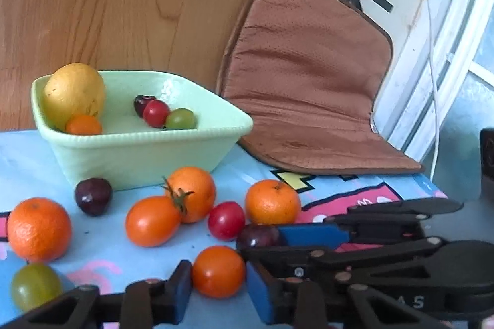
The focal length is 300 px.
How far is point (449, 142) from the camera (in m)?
0.477
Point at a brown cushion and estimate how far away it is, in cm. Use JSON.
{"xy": [306, 62], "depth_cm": 39.1}
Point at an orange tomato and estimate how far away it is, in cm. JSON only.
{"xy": [152, 220], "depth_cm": 16.4}
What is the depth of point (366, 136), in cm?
48.1
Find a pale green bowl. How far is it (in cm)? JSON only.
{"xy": [132, 155], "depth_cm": 18.2}
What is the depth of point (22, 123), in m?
0.250
